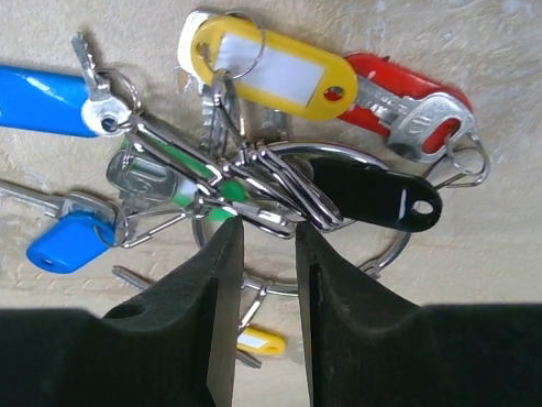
So how far away from us is the spot at pixel (59, 30) in this picture? No need to be exact. Reply in plain English. In camera coordinates, the spot at pixel (59, 30) has a depth of 5 inches.
Determine whether the spot at pixel (318, 177) or the spot at pixel (199, 400) is closer to the camera. Reply in plain English. Depth-wise, of the spot at pixel (318, 177) and the spot at pixel (199, 400), the nearer is the spot at pixel (199, 400).
Compute the depth of the spot at pixel (124, 130) in camera coordinates. No need to be exact. Reply in plain English. The camera depth at the spot at pixel (124, 130) is 5 inches.
how far apart the spot at pixel (288, 195) and the spot at pixel (199, 400)
No need to be exact. Reply in plain English. Measured in 3D, the distance from the spot at pixel (288, 195) to the spot at pixel (199, 400) is 3 inches.
Can you tell if the spot at pixel (168, 75) is more than 2.2 inches away from the camera? Yes
is the camera less than 10 inches away from the spot at pixel (347, 100) Yes
